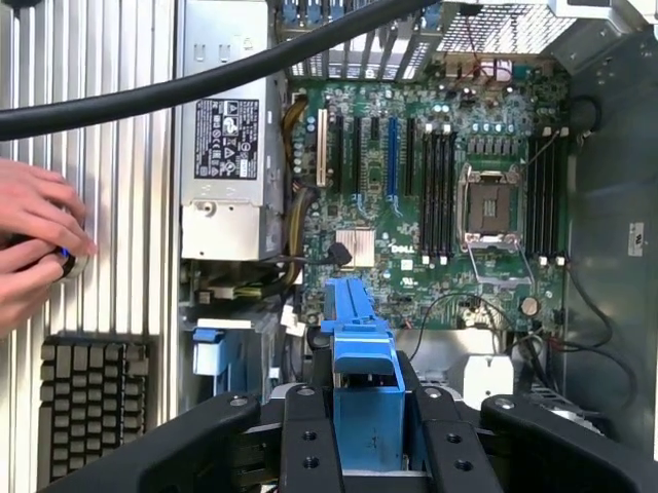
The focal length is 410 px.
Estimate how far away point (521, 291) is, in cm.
47.9
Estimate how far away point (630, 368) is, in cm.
36.9
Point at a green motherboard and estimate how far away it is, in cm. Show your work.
Location: (437, 177)
Edge pixels: (430, 82), (433, 300)
Size in pixels = sqrt((433 - 430)^2 + (300 - 82)^2) = 218 px
Actual size ≈ 25.6 cm
Distance from the camera = focal length * actual size / size in pixels = 410 * 25.6 / 218 = 48.1 cm
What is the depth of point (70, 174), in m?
0.492
